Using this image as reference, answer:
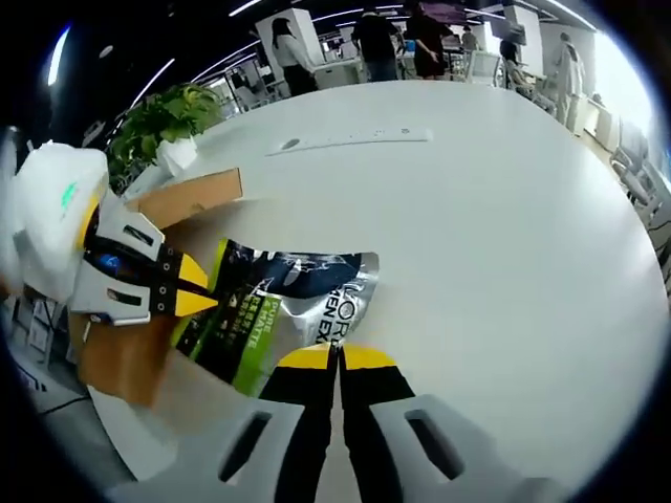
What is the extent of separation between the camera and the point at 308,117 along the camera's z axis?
487 millimetres

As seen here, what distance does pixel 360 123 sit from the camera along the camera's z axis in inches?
14.88

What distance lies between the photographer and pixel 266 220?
24.7 cm

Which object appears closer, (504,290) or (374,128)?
(504,290)

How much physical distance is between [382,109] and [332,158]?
23.8cm

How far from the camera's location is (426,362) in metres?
0.116

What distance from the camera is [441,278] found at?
0.493 ft

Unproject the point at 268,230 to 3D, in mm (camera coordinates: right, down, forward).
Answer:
(-73, -19, 234)

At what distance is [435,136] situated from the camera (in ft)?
0.941

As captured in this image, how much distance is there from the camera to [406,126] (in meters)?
0.330

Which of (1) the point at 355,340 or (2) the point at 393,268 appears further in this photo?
(2) the point at 393,268

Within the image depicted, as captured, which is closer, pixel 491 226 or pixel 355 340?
pixel 355 340

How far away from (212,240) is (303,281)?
0.167m

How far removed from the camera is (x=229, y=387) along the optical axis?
131 millimetres

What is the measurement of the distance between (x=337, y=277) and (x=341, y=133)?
30.5 centimetres

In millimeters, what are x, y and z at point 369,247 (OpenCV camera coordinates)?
(29, 0, 185)

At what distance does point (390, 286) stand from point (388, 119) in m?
0.344
